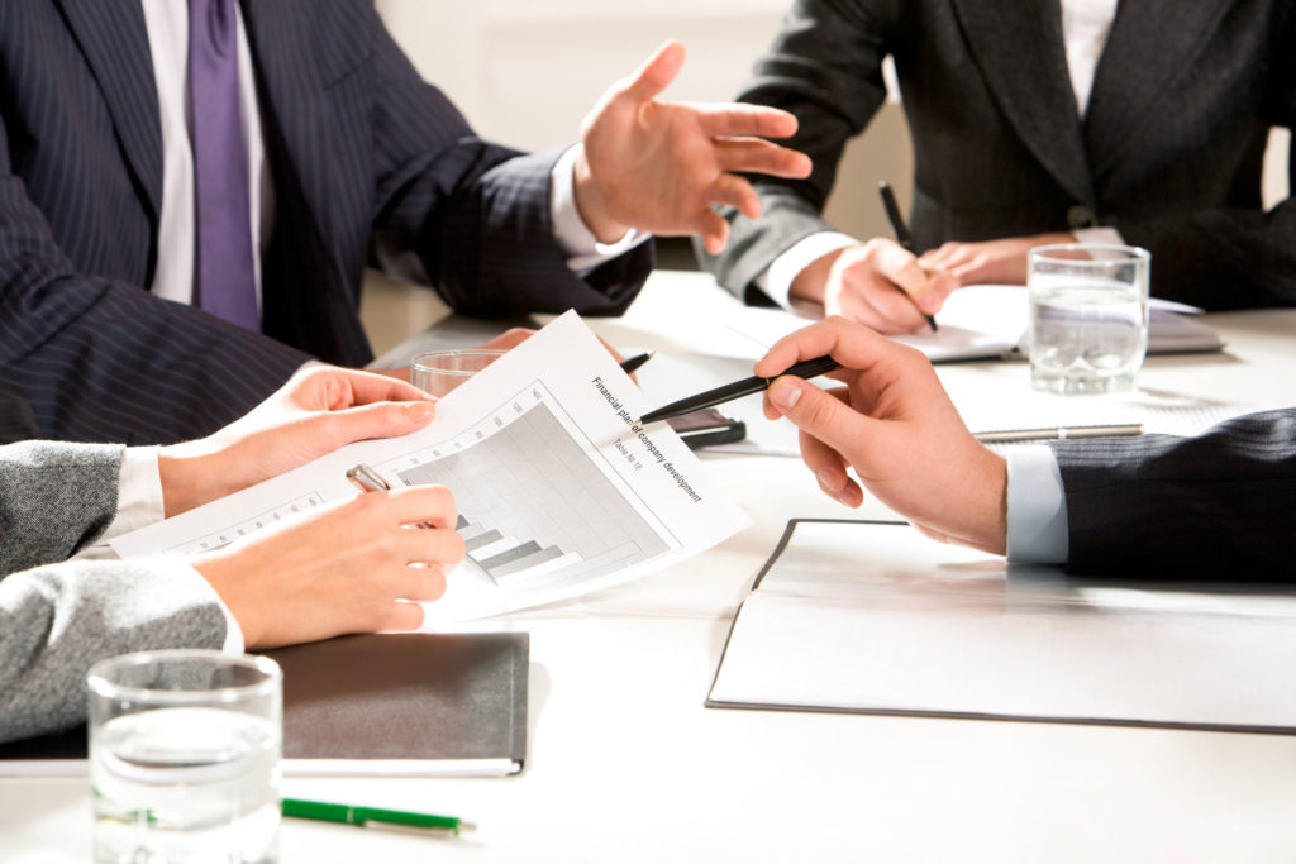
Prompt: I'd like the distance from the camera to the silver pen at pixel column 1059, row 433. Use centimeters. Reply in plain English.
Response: Measured from the camera, the silver pen at pixel column 1059, row 433 is 125.2 centimeters away.

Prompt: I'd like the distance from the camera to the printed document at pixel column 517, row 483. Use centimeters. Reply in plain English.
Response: Measured from the camera, the printed document at pixel column 517, row 483 is 105.7 centimeters away.

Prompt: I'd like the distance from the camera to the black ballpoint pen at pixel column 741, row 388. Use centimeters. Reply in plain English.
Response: Measured from the camera, the black ballpoint pen at pixel column 741, row 388 is 107.8 centimeters away.

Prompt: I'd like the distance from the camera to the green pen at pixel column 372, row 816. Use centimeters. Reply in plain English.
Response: Measured from the camera, the green pen at pixel column 372, row 816 is 82.8 centimeters away.

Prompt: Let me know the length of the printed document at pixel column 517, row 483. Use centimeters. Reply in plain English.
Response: Judging from the image, the printed document at pixel column 517, row 483 is about 27.9 centimeters long.

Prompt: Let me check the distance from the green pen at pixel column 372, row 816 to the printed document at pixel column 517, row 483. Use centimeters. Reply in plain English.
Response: In the real scene, the green pen at pixel column 372, row 816 and the printed document at pixel column 517, row 483 are separated by 26.1 centimeters, point to point.

